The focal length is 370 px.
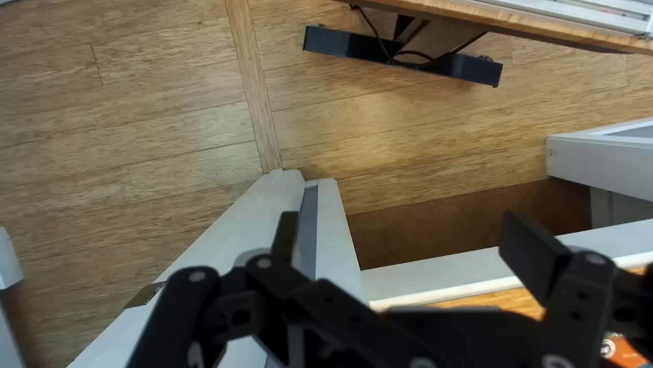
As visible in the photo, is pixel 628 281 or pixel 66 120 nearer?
pixel 628 281

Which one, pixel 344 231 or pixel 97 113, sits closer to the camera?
pixel 344 231

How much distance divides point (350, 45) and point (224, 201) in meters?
0.69

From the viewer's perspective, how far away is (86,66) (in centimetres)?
124.1

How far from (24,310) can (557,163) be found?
6.643 feet

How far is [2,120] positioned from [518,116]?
5.867ft

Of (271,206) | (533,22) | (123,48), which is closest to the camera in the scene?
(533,22)

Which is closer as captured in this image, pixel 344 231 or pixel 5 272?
pixel 344 231

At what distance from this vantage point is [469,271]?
27.91 inches

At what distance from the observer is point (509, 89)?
1.32m

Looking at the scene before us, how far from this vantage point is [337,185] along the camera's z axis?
1.35m

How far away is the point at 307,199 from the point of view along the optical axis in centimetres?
108.6

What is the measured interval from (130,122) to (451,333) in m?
1.41

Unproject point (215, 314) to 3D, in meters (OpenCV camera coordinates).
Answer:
(-0.033, 0.037, 0.108)

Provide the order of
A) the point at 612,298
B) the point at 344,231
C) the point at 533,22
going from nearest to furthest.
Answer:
the point at 612,298 < the point at 533,22 < the point at 344,231

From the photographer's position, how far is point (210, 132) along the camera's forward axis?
1.29m

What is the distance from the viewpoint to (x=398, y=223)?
1392 millimetres

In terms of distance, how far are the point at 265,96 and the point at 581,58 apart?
111.0 cm

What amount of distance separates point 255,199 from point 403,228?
0.72 metres

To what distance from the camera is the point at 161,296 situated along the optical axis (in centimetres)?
10.1

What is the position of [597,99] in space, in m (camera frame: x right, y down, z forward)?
(0.959, -0.311, 1.340)

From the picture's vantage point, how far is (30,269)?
1377 mm

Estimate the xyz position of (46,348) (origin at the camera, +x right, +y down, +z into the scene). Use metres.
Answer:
(-1.081, 0.619, 1.431)
